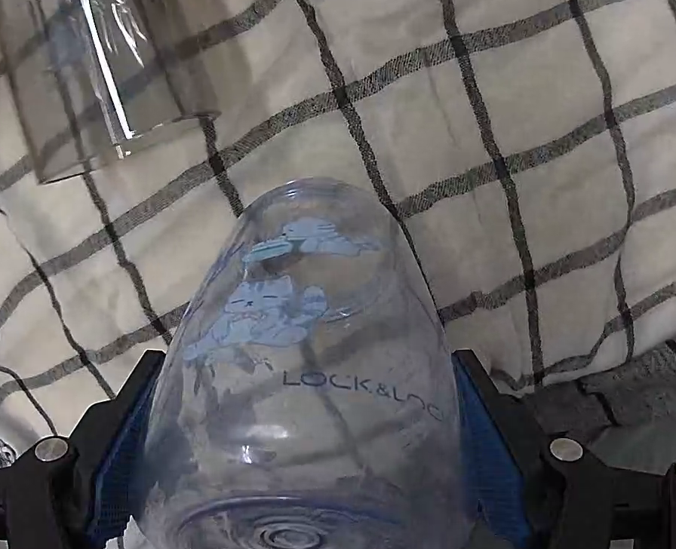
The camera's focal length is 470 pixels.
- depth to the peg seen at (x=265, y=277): not visible
- checked cloth pixel: (x=540, y=68)
- closer to viewer the surface at (x=128, y=443) vs the surface at (x=4, y=175): the surface at (x=128, y=443)
- the surface at (x=114, y=376) camera distance: 21.8cm
